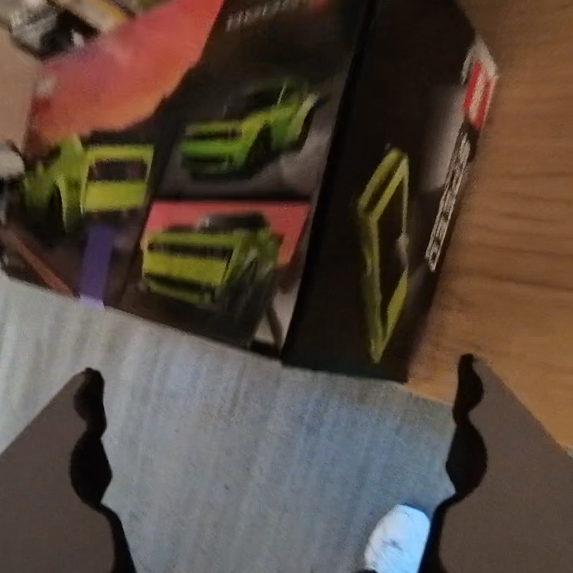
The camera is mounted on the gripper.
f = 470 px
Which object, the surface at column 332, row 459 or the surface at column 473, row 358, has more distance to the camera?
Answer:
surface at column 332, row 459
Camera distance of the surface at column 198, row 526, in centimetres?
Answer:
120.4
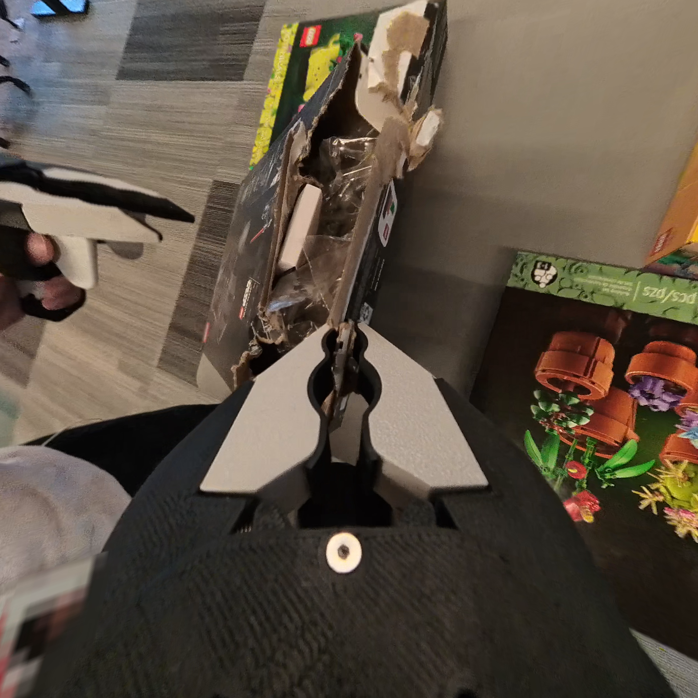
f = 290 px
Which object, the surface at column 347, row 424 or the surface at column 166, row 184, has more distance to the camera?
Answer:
surface at column 166, row 184
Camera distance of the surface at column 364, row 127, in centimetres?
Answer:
13.5
